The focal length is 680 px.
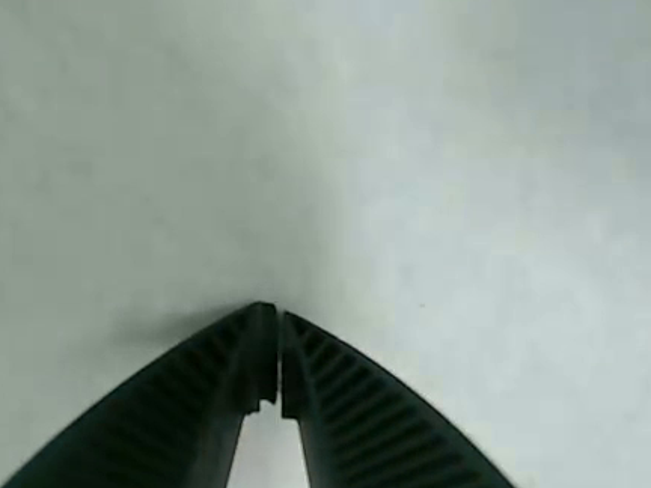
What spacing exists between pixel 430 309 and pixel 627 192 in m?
0.040

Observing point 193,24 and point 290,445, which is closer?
point 193,24

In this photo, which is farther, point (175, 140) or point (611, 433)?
point (611, 433)

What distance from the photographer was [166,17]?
4.22 inches

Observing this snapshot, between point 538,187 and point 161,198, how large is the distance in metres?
0.065

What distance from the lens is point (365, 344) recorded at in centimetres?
12.5

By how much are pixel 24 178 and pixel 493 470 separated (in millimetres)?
86

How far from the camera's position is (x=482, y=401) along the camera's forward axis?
130 mm

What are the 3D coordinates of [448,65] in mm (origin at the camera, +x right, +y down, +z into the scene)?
(20, -30, 112)

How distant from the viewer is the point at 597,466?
0.444ft

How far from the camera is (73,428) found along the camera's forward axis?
0.094 metres

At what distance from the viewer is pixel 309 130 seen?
114 mm

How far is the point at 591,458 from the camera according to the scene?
13.5 cm

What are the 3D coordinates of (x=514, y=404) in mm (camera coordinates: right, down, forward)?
(36, 30, 130)

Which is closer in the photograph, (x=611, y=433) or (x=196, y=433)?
(x=196, y=433)

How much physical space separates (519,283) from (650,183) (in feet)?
0.093

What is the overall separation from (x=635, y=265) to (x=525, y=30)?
0.047 meters

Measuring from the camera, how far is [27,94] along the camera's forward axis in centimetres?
10.9

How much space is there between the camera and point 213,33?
0.355 feet

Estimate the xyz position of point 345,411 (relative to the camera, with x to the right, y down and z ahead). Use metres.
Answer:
(0.003, 0.025, 0.100)

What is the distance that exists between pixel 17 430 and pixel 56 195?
0.148ft
